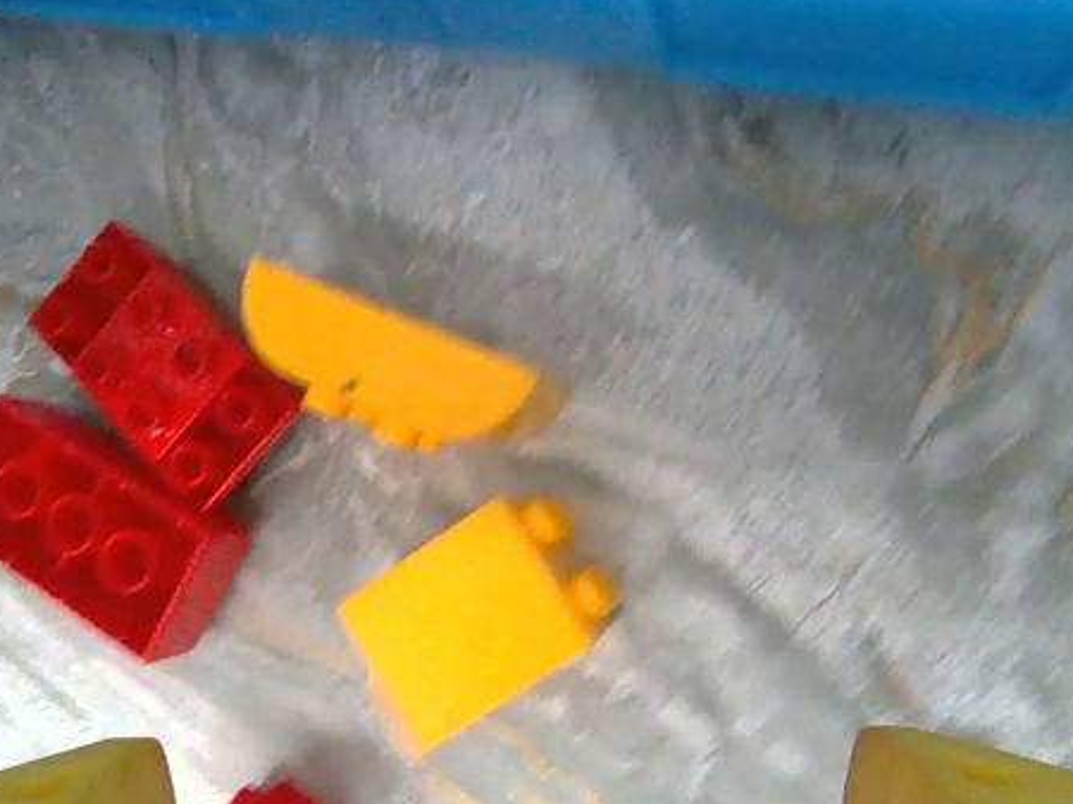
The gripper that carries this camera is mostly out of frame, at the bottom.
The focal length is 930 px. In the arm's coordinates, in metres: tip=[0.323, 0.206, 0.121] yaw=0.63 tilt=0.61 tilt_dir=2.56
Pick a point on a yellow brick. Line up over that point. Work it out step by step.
Yellow brick: pixel (470, 619)
Going straight down, the gripper lands at: (629, 659)
Offset right in the picture ≈ -0.025 m
Offset up in the picture ≈ 0.010 m
Picture right, in the arm's axes = (cos(yaw), sin(yaw)) = (cos(0.63), sin(0.63)) = (0.808, 0.589)
Picture up, in the arm's axes = (-sin(yaw), cos(yaw)) = (-0.589, 0.808)
Move = offset right * picture right + offset up * picture up = -0.025 * (0.808, 0.589) + 0.010 * (-0.589, 0.808) = (-0.026, -0.007) m
New position = tip + move = (0.323, 0.206) + (-0.026, -0.007) = (0.297, 0.199) m
Length of the move = sqrt((-0.026)^2 + (-0.007)^2) = 0.027 m
Lined up before the move (within 0.02 m)? 0.027 >= 0.02, so no
